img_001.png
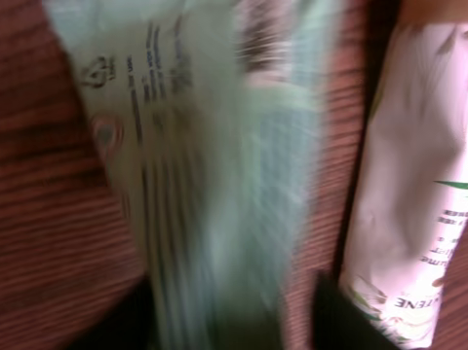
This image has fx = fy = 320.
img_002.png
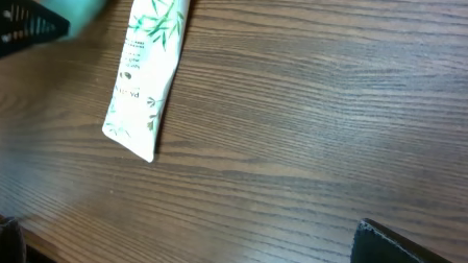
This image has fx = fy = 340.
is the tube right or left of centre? left
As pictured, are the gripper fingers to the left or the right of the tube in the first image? left
